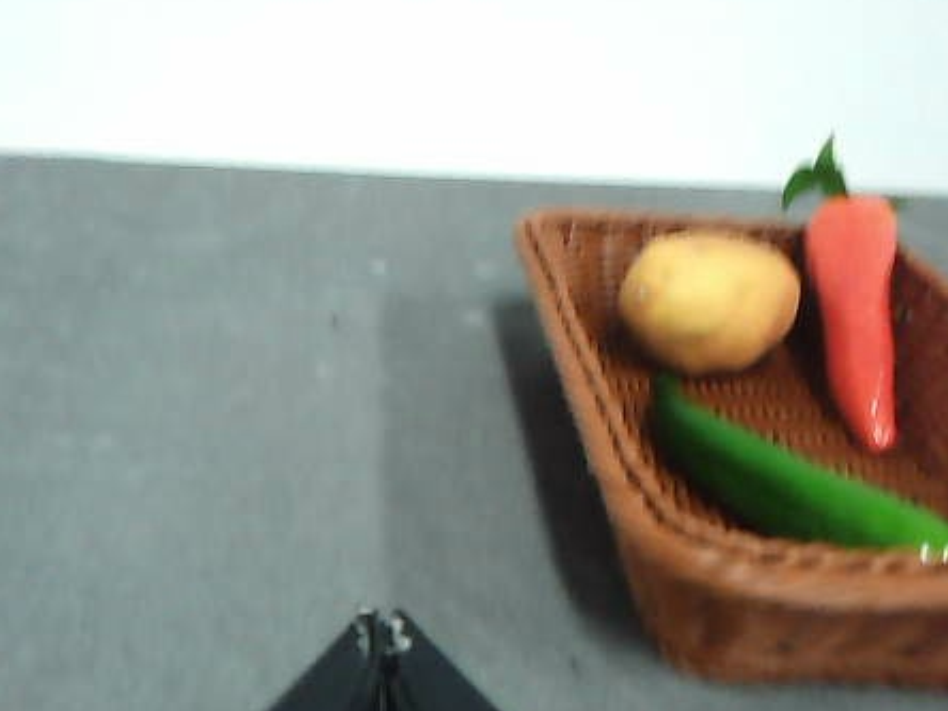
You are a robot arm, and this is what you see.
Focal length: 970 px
[request] How far to go forward till I'm level with the red-orange carrot toy?
[reply] Around 0.312 m forward.
[request] What distance along the pointing axis separates the jaws from the brown wicker basket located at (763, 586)?
[reply] 0.105 m from the fingertips.
[request] What is the forward (approach-axis) distance from the jaw tips to the tan potato?
[reply] 0.302 m in the pointing direction.
[request] Quick check: fingertips to the dark-green pepper, along the approach axis, how far?
[reply] 0.193 m ahead.
[request] Horizontally speaking, is the tan potato right of the tool tip? Write 1 for yes and 0 for no.
[reply] 1
[request] Gripper needs to go left or right to reach the brown wicker basket?
[reply] Right!
